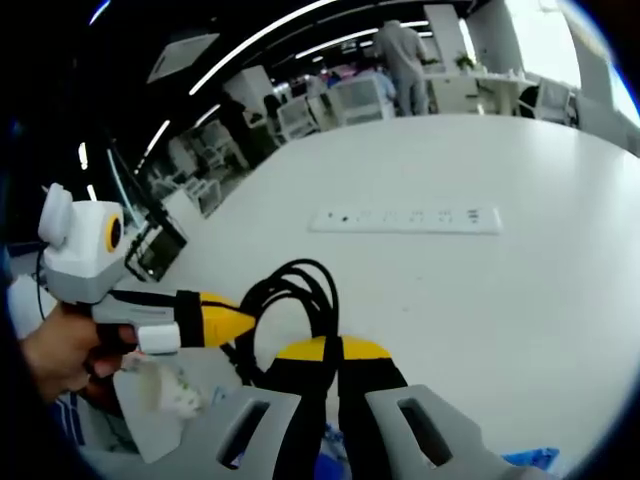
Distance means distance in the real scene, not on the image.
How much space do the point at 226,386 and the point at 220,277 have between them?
210 mm

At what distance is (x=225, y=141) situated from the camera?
3487 millimetres

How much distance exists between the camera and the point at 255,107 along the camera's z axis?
12.041ft

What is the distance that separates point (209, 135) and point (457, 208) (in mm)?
4942

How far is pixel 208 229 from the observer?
54.1 cm

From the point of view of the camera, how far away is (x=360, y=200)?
0.36 meters

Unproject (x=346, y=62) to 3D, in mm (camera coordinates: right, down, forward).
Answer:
(227, -2569, 2175)

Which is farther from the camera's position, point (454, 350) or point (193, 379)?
point (193, 379)

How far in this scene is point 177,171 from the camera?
370.3 cm

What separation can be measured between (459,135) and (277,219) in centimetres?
50.1

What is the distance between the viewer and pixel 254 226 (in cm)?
43.5

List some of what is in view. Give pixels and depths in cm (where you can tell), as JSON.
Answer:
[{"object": "long white power strip", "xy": [405, 218], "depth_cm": 29.0}, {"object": "clear plastic bag", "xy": [160, 400]}]

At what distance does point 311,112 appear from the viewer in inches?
104.53

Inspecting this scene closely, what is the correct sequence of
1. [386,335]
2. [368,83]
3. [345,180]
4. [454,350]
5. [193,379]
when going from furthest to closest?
[368,83] → [345,180] → [193,379] → [386,335] → [454,350]

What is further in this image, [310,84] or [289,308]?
[310,84]

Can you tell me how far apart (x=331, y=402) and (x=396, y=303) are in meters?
0.12

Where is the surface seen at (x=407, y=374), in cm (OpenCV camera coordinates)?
(6.9, 11.7, 15.3)

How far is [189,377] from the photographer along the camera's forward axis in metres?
0.21
